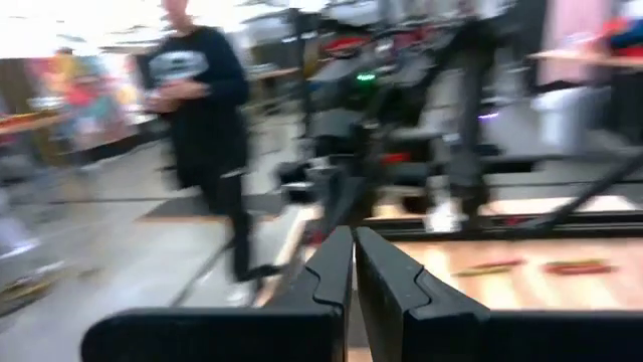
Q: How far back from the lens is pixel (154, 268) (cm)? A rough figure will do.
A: 230 cm
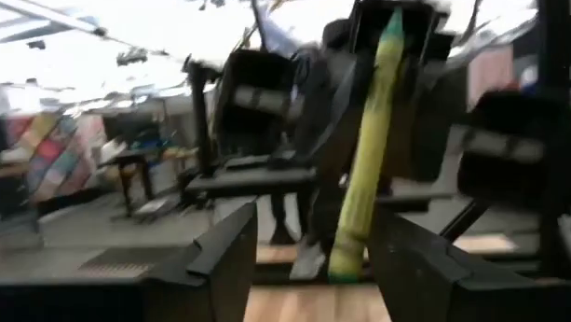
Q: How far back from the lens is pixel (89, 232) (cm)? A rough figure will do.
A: 382 cm
